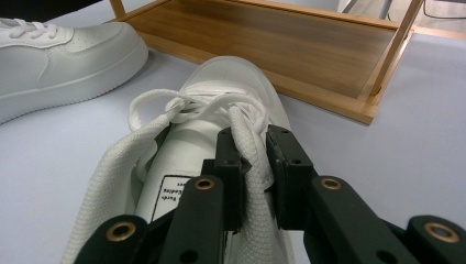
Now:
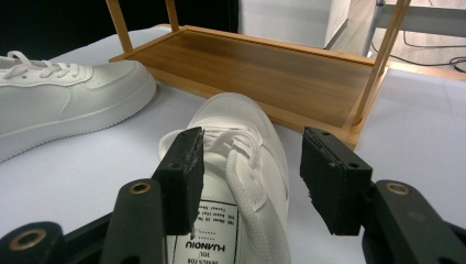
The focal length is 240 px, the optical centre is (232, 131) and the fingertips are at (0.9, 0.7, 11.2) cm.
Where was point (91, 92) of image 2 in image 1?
[72, 57]
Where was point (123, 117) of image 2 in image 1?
[111, 86]
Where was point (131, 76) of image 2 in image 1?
[118, 39]
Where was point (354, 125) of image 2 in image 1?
[372, 96]
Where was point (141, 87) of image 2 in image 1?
[130, 52]
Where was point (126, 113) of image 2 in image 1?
[115, 82]
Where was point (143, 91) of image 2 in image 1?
[133, 57]
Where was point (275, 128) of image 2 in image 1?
[279, 96]
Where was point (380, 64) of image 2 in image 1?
[407, 27]
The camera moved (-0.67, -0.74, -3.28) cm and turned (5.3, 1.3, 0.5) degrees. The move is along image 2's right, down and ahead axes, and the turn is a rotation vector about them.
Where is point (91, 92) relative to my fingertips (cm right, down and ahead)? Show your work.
Same point in image 1: (72, 57)
Lens distortion: small
With the camera's turn undone = (72, 57) rotated by (-5.3, -1.3, -0.5) degrees = (67, 81)
Parallax in x = 67 − 91 = -24 px
Pixels from centre = 67 − 232 = -165 px
Depth = (focal length × move right − pixels from centre × move ahead) / parallax = (240 × (-0.67) − (-165) × (-3.28)) / (-24) = (-160.8 − 541.2) / (-24) = -702 / (-24) = 29.2 cm
Right of the camera ≈ -17.3 cm
Down from the camera ≈ -4.8 cm
From the fingertips = (right, down, depth) − fingertips = (-17.3, -4.8, 29.2) − (0.9, 0.7, 11.2) = (-18.2, -5.5, 18.0) cm
Between the fingers? no
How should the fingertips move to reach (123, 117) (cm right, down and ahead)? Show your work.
Same point in image 1: (111, 86)
Lens distortion: small
With the camera's turn undone = (111, 86) rotated by (-5.3, -1.3, -0.5) degrees = (105, 109)
Parallax in x = 105 − 123 = -18 px
Pixels from centre = 105 − 232 = -127 px
Depth = (focal length × move right − pixels from centre × move ahead) / parallax = (240 × (-0.67) − (-127) × (-3.28)) / (-18) = (-160.8 − 416.56) / (-18) = -577.36 / (-18) = 32.1 cm
Right of the camera = (x − centre x) × depth / focal length = (123 − 232) × 32.1 / 240 = -14.6 cm
Down from the camera = (y − centre y) × depth / focal length = (117 − 131) × 32.1 / 240 = -1.9 cm
From the fingertips = (right, down, depth) − fingertips = (-14.6, -1.9, 32.1) − (0.9, 0.7, 11.2) = (-15.5, -2.6, 20.9) cm
Between the fingers? no
